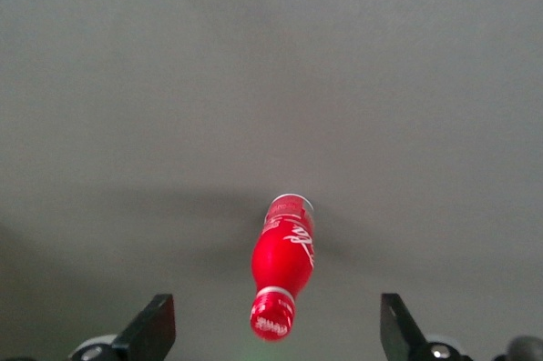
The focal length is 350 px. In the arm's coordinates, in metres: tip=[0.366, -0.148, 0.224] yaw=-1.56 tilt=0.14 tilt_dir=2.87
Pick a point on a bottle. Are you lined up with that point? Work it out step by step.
Bottle: pixel (282, 261)
Going straight down, the gripper lands at: (295, 174)
Gap right in the image ~ -0.002 m
Gap up in the image ~ -0.024 m
Image right, in the arm's axes = (cos(yaw), sin(yaw)) = (cos(-1.56), sin(-1.56)) = (0.011, -1.000)
Image up, in the arm's axes = (-sin(yaw), cos(yaw)) = (1.000, 0.011)
Move = gap right * image right + gap up * image up = -0.002 * (0.011, -1.000) + (-0.024) * (1.000, 0.011) = (-0.024, 0.002) m
Goal = tip + move = (0.366, -0.148) + (-0.024, 0.002) = (0.342, -0.146) m
Distance to move = sqrt((-0.024)**2 + 0.002**2) = 0.024 m
Lined up (within 0.02 m)? 0.024 >= 0.02, so no
